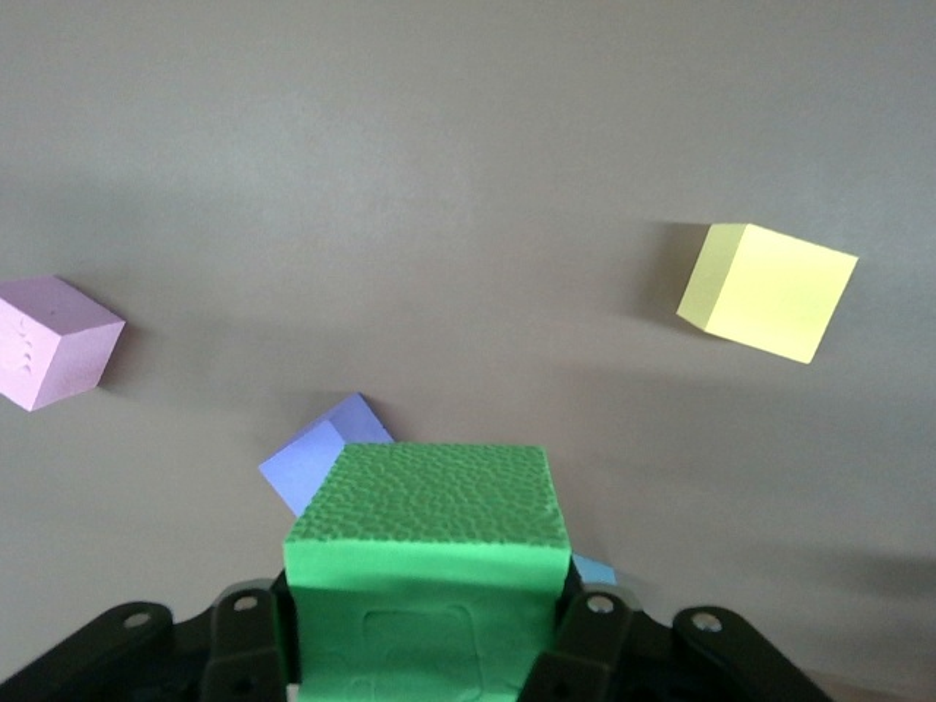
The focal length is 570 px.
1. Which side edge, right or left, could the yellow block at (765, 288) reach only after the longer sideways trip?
left
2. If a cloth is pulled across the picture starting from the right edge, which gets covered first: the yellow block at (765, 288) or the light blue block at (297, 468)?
the yellow block
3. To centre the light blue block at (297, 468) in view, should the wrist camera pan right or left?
left
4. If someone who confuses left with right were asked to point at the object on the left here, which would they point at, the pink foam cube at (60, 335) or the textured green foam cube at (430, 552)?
the textured green foam cube
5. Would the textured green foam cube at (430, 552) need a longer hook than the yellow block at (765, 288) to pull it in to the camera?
no
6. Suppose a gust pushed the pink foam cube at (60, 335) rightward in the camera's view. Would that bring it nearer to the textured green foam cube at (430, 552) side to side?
yes
